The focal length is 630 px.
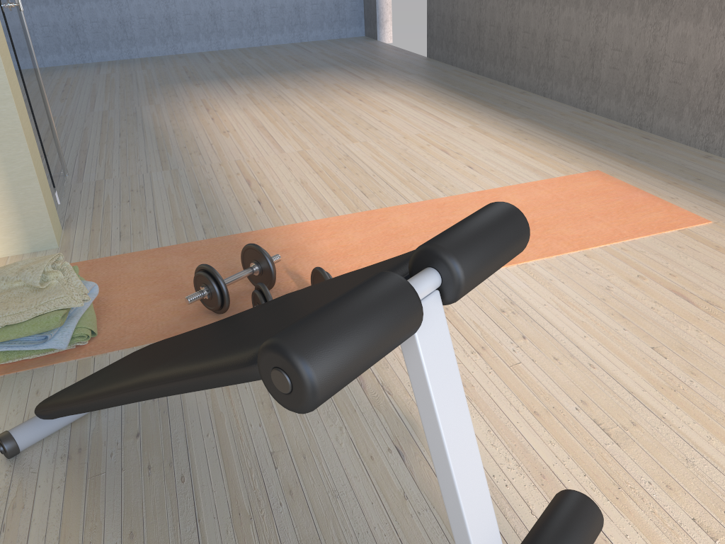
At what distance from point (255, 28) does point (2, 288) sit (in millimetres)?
6214

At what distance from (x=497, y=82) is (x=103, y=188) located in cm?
325

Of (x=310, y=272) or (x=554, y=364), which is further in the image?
(x=310, y=272)

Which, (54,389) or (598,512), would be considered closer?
(598,512)

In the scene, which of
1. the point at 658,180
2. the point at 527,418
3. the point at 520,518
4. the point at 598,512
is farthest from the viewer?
the point at 658,180

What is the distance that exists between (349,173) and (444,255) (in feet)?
8.51

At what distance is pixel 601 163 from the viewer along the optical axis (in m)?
3.23

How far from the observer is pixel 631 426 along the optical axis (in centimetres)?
153

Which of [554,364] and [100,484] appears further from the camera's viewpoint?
[554,364]

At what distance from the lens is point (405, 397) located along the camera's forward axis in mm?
1662

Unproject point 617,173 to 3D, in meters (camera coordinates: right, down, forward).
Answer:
(1.26, -0.49, 3.09)

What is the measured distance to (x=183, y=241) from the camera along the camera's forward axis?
262cm

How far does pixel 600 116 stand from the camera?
4033 mm

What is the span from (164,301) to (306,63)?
470 centimetres

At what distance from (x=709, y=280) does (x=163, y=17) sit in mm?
6678

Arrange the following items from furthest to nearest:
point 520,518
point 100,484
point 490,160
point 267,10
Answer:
point 267,10, point 490,160, point 100,484, point 520,518

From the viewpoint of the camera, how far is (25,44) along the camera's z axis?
9.79 ft

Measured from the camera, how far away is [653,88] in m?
3.58

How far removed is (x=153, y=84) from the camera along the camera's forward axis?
225 inches

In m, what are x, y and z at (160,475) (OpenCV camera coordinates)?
(-0.47, 0.47, 1.46)

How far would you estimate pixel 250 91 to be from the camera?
5.26 meters

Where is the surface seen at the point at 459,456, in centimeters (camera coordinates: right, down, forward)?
(12, 23, 79)

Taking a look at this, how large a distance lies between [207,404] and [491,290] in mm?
1013
